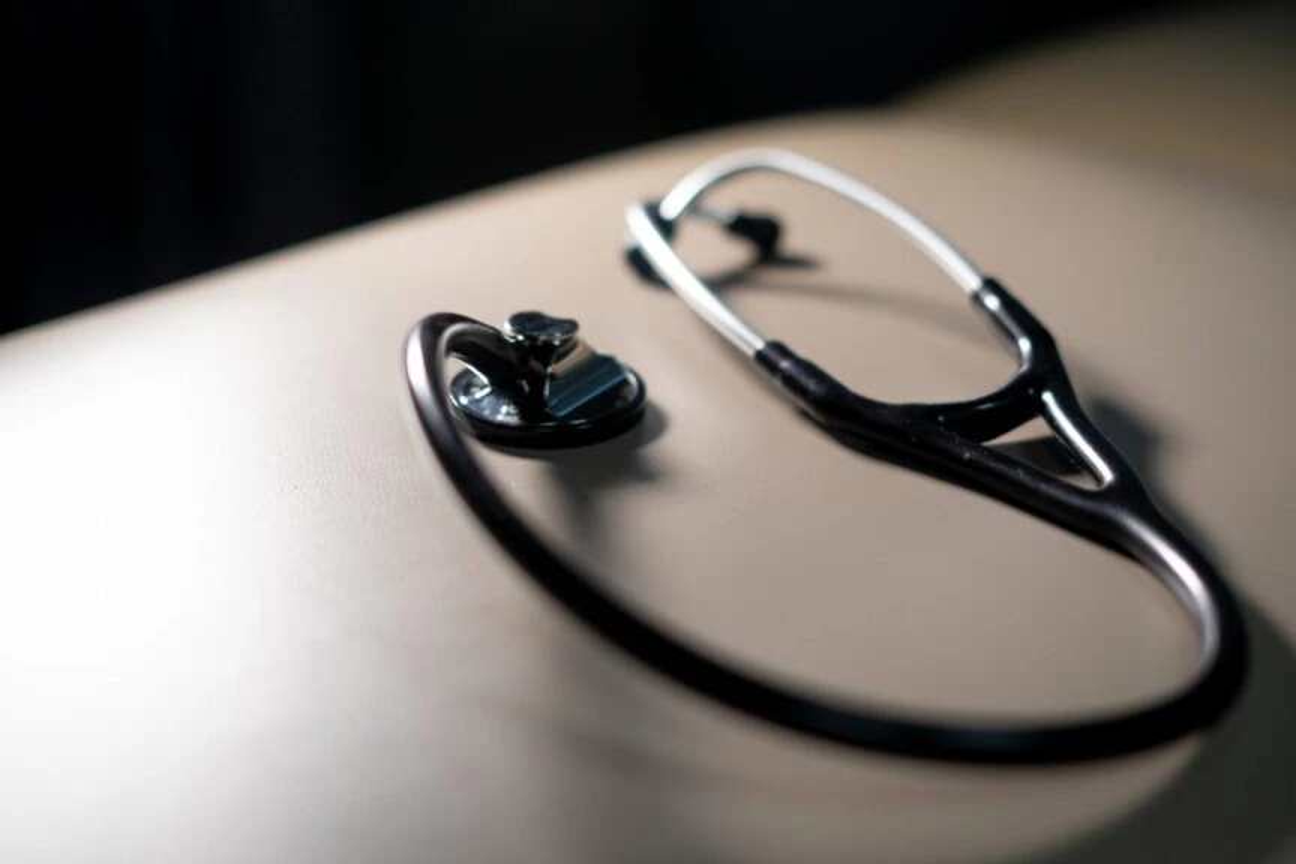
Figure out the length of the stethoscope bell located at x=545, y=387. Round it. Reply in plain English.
It's 4 centimetres long.
